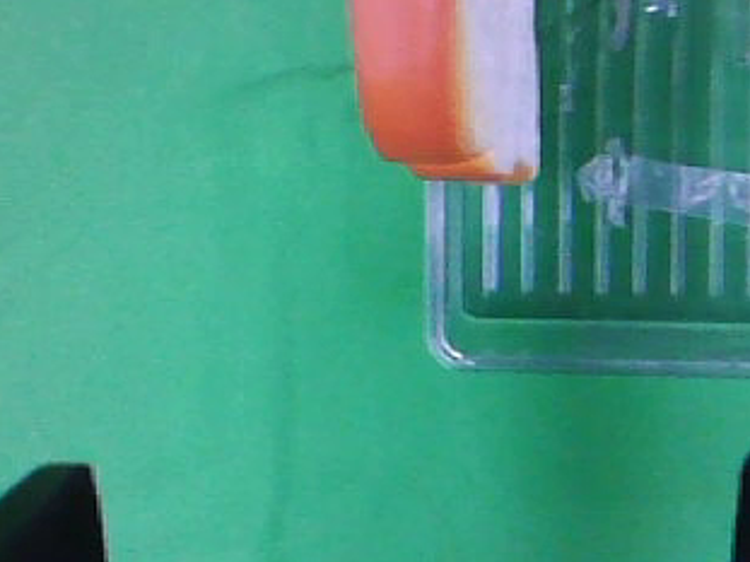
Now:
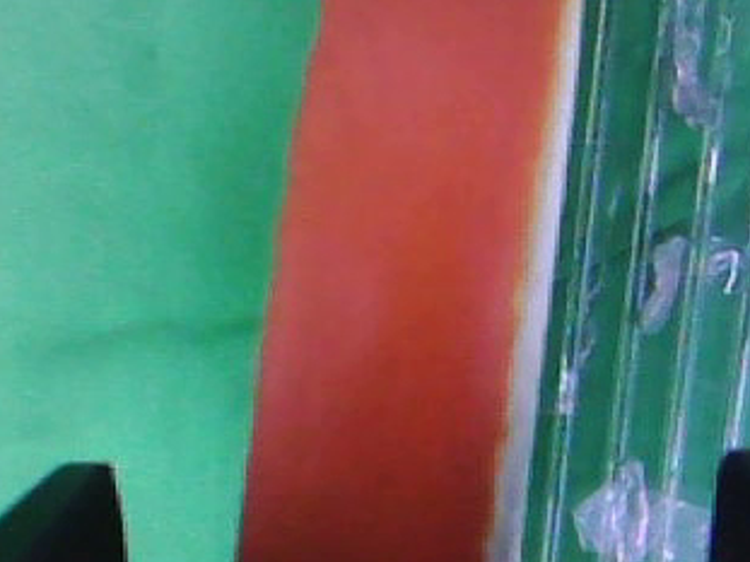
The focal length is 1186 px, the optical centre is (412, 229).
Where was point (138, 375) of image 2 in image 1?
[287, 106]
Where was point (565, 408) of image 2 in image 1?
[566, 107]
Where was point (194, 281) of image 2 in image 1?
[318, 41]
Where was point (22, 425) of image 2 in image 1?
[216, 144]
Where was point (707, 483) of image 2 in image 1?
[665, 152]
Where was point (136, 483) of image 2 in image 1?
[289, 179]
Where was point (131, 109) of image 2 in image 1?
out of view
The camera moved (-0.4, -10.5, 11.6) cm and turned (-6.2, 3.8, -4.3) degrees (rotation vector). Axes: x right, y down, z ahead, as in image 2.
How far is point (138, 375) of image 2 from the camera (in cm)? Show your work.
Same point in image 1: (287, 106)
Lens distortion: small
Corrected for the turn = (287, 106) rotated by (6.2, -3.8, 4.3) degrees = (219, -40)
Parallax in y = -40 - 375 = -415 px
Pixels from centre = -40 - 229 = -269 px
Depth = (focal length × move down - pixels from centre × move ahead) / parallax = (1186 × (-10.5) - (-269) × 11.6) / (-415) = (-12453 - (-3120.4)) / (-415) = -9332.6 / (-415) = 22.5 cm
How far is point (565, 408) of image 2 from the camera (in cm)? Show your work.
Same point in image 1: (566, 107)
Lens distortion: small
Corrected for the turn = (566, 107) rotated by (6.2, -3.8, 4.3) degrees = (502, -14)
Parallax in y = -14 - 408 = -422 px
Pixels from centre = -14 - 229 = -243 px
Depth = (focal length × move down - pixels from centre × move ahead) / parallax = (1186 × (-10.5) - (-243) × 11.6) / (-422) = (-12453 - (-2818.8)) / (-422) = -9634.2 / (-422) = 22.8 cm
